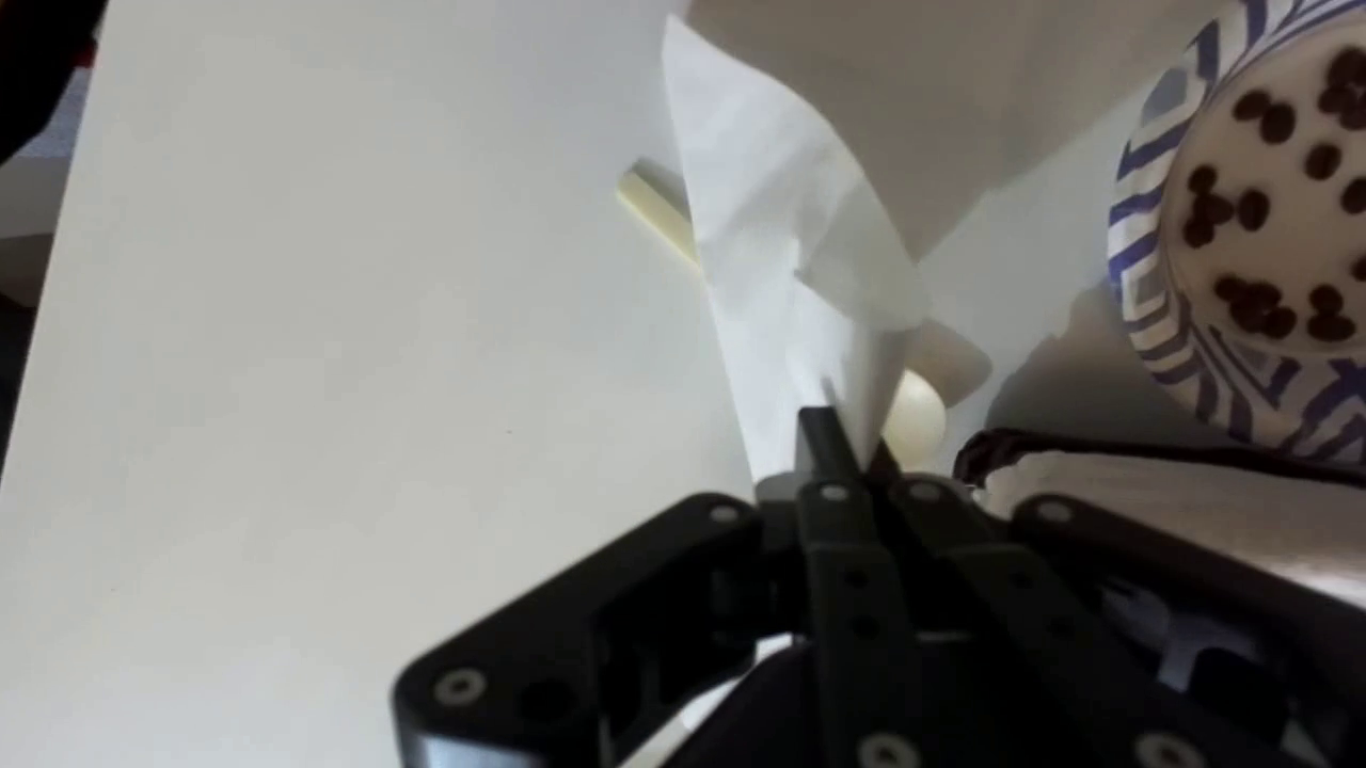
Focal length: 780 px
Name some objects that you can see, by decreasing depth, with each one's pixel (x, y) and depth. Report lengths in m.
brown coffee bean: [1249, 317]; 0.253 m
brown coffee bean: [1280, 322]; 0.252 m
brown coffee bean: [1229, 288]; 0.251 m
brown coffee bean: [1323, 328]; 0.251 m
brown coffee bean: [1264, 294]; 0.250 m
brown coffee bean: [1324, 299]; 0.248 m
brown coffee bean: [1197, 233]; 0.247 m
brown coffee bean: [1216, 209]; 0.244 m
brown coffee bean: [1204, 178]; 0.243 m
brown coffee bean: [1253, 207]; 0.240 m
blue patterned paper bowl: [1305, 398]; 0.239 m
brown coffee bean: [1276, 125]; 0.236 m
brown coffee bean: [1251, 106]; 0.236 m
brown coffee bean: [1323, 159]; 0.235 m

